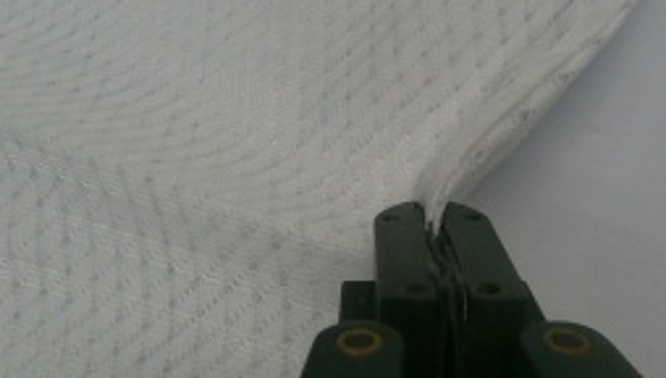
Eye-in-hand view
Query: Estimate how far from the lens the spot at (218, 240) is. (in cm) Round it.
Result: That's 13 cm.
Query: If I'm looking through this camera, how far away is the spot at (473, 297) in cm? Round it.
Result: I'd say 7 cm.
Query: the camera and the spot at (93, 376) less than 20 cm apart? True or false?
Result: true
